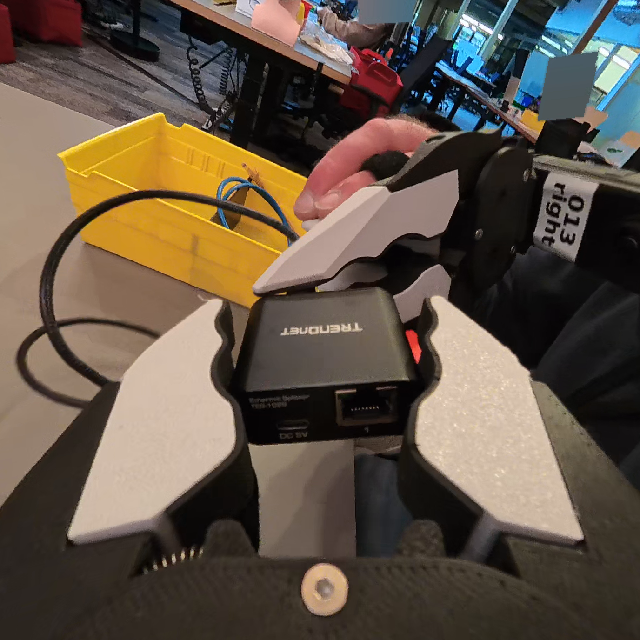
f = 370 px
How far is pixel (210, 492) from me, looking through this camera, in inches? 2.6 inches
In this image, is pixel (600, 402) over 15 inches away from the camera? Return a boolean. false
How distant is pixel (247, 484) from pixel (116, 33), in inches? 162.9 inches
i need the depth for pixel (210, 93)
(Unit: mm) 3197 millimetres
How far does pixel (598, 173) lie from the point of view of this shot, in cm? 17.4 centimetres
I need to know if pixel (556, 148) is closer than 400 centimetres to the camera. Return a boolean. true
